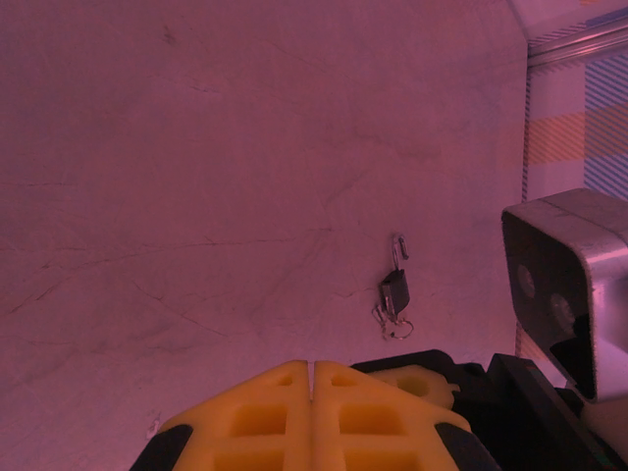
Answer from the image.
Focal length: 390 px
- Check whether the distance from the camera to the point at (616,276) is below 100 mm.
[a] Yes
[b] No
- [a]
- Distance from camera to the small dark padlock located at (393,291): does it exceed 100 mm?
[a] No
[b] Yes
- [b]
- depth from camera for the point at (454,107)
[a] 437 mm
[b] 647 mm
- [a]
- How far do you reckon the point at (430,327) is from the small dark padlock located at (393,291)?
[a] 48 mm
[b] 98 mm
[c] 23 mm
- [b]
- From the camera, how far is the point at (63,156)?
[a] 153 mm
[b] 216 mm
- [a]
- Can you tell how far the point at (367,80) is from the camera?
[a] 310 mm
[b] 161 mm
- [a]
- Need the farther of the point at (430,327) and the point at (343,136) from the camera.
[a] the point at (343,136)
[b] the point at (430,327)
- [b]
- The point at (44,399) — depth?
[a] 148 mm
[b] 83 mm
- [a]
